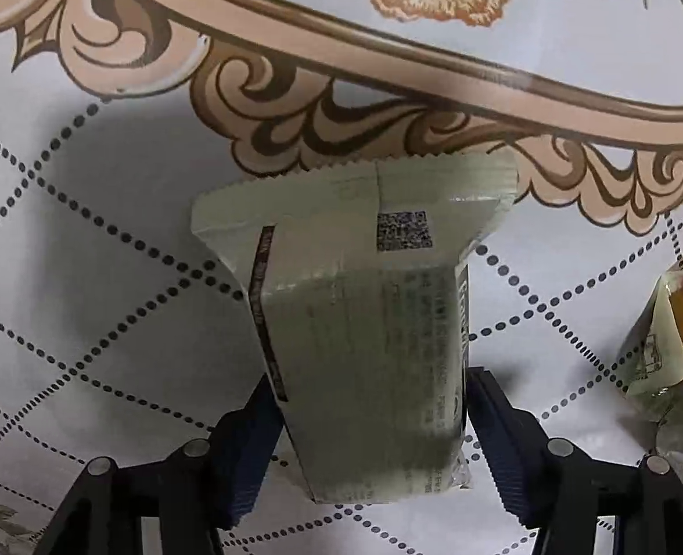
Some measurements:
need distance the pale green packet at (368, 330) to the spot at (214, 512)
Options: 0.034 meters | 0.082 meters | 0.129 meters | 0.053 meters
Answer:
0.053 meters
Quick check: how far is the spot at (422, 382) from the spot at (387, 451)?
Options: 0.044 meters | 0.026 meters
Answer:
0.026 meters
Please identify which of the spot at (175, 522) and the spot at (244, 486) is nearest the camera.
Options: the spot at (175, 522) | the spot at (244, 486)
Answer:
the spot at (175, 522)
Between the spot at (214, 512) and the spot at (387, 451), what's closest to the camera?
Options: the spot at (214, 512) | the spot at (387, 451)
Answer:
the spot at (214, 512)
